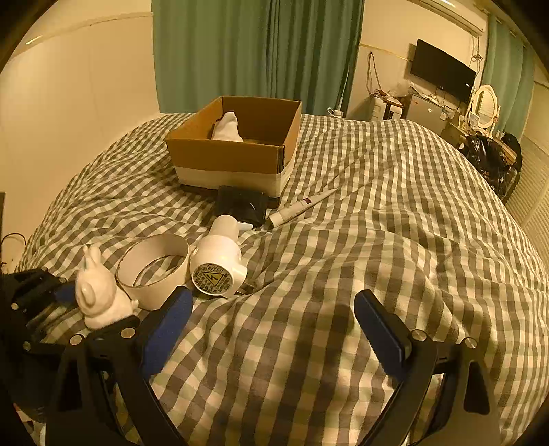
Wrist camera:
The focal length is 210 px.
Q1. Which has the lower depth value, the cardboard box at (236,151) or the white hair dryer at (219,260)?
A1. The white hair dryer.

Q2. In this image, which is closer: the checked blanket at (377,257) or the white tube at (294,209)?
A2. The checked blanket.

Q3. Ranking the spot at (320,109) and the black pouch at (242,206) by distance from the camera, which comes out farther?
A3. The spot at (320,109).

Q4. Let me know the depth of the spot at (219,141).
A4. Approx. 25.6 cm.

Q5. Is the camera closer to the spot at (337,148) than to the spot at (382,221)? Reply YES or NO.
A5. NO.

